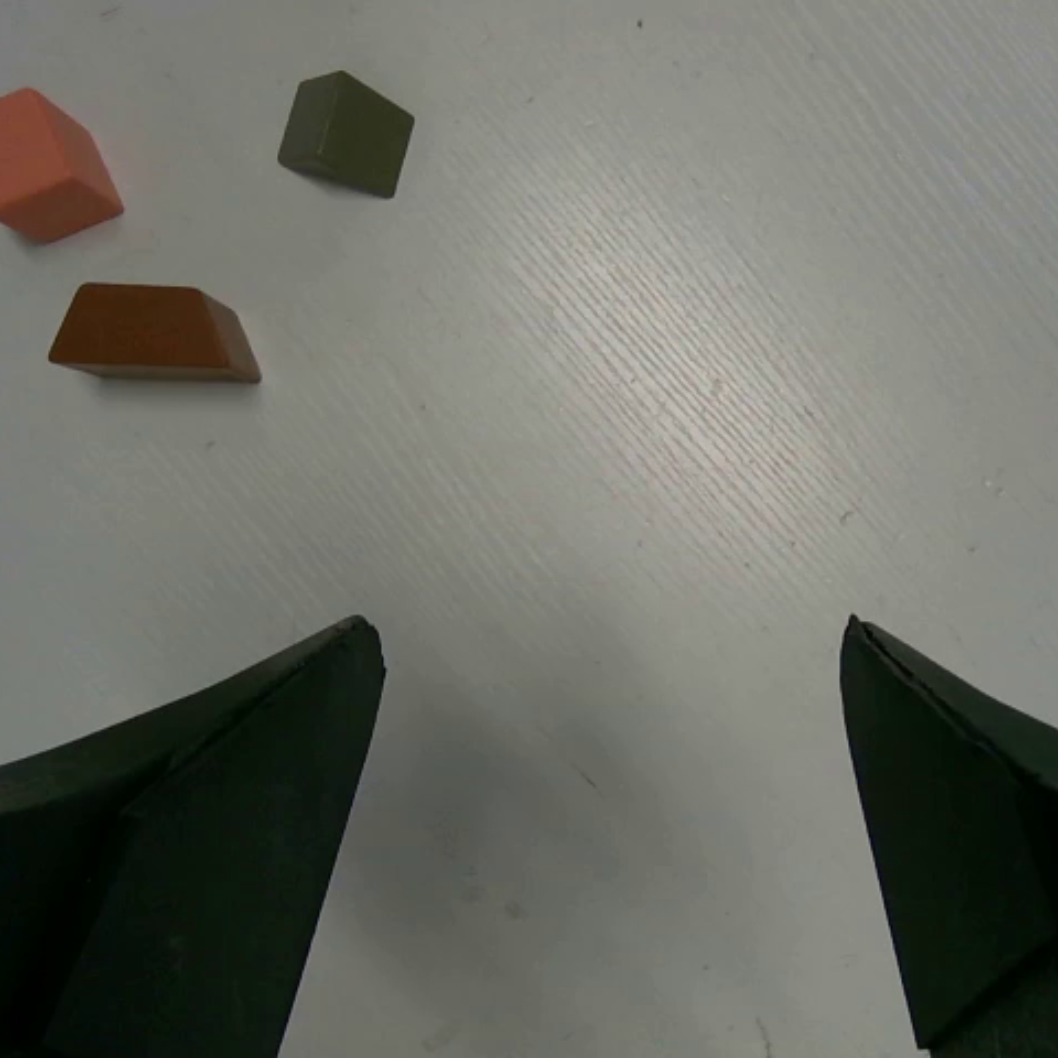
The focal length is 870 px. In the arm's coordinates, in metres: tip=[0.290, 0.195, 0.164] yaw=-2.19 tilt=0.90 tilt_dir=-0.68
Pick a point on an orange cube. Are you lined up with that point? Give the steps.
Orange cube: pixel (31, 164)
Spot straight below the gripper: (592, 592)
Error right in the picture ~ -0.169 m
Error up in the picture ~ 0.129 m
Picture right, in the arm's axes = (cos(yaw), sin(yaw)) = (cos(-2.19), sin(-2.19)) = (-0.580, -0.814)
Picture up, in the arm's axes = (-sin(yaw), cos(yaw)) = (0.814, -0.580)
Move = error right * picture right + error up * picture up = -0.169 * (-0.580, -0.814) + 0.129 * (0.814, -0.580) = (0.203, 0.063) m
New position = tip + move = (0.290, 0.195) + (0.203, 0.063) = (0.493, 0.258) m
Distance to move = sqrt(0.203**2 + 0.063**2) = 0.213 m
Lined up (within 0.02 m)? 0.213 >= 0.02, so no
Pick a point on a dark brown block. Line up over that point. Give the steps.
Dark brown block: pixel (124, 331)
Spot straight below the gripper: (592, 592)
Error right in the picture ~ -0.142 m
Error up in the picture ~ 0.079 m
Picture right, in the arm's axes = (cos(yaw), sin(yaw)) = (cos(-2.19), sin(-2.19)) = (-0.580, -0.814)
Picture up, in the arm's axes = (-sin(yaw), cos(yaw)) = (0.814, -0.580)
Move = error right * picture right + error up * picture up = -0.142 * (-0.580, -0.814) + 0.079 * (0.814, -0.580) = (0.147, 0.070) m
New position = tip + move = (0.290, 0.195) + (0.147, 0.070) = (0.437, 0.265) m
Distance to move = sqrt(0.147**2 + 0.070**2) = 0.163 m
Lined up before the move (within 0.02 m)? 0.163 >= 0.02, so no
